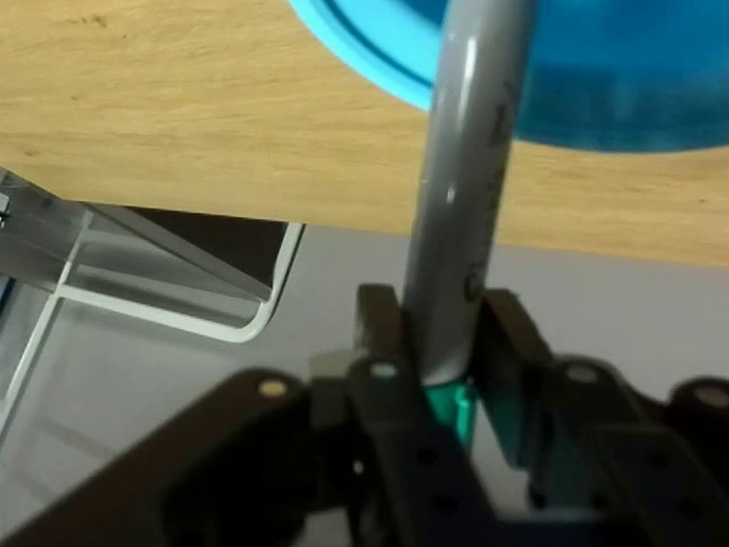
<question>Which has the lower depth value, the white rack at pixel (19, 371) or the marker at pixel (469, 136)?</question>
<answer>marker</answer>
<question>Need the closer of the surface at (712, 176) and the surface at (4, 496) to the camera.</question>
<answer>surface at (712, 176)</answer>
<question>Find the distance between the surface at (667, 87) and the camera. I need it in inches. Leave out the unit.</question>
<answer>6.1</answer>
<question>Looking at this photo, is the surface at (533, 448) or the surface at (693, 310) farther from where the picture was taken?</question>
<answer>surface at (693, 310)</answer>
<question>distance from camera to the surface at (249, 324)? I need it in inches. Leave out the unit.</question>
<answer>43.1</answer>
<question>From the camera, how far is the surface at (337, 296)? I need it in inches. Leave out the unit.</question>
<answer>40.7</answer>
